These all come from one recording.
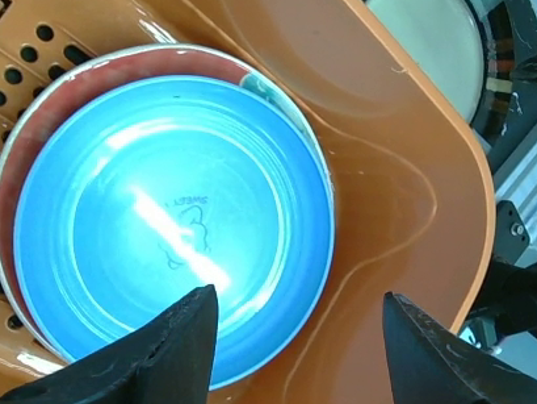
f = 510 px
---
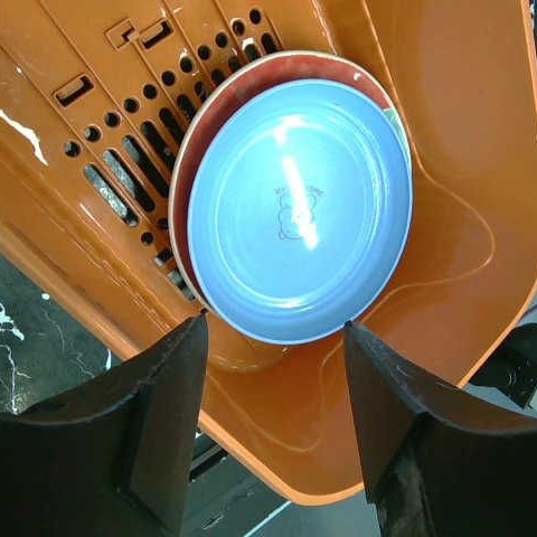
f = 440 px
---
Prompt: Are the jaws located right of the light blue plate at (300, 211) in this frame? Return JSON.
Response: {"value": false}

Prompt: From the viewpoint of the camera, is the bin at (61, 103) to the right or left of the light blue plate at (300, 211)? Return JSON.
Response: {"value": "left"}

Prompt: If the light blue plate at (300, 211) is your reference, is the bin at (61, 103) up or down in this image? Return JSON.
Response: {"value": "up"}

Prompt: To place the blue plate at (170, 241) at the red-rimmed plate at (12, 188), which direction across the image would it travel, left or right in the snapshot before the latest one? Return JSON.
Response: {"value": "left"}

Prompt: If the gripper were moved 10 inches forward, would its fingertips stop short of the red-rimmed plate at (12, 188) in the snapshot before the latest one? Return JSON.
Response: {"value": false}

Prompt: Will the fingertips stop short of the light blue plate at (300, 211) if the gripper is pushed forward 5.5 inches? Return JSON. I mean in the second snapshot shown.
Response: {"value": true}

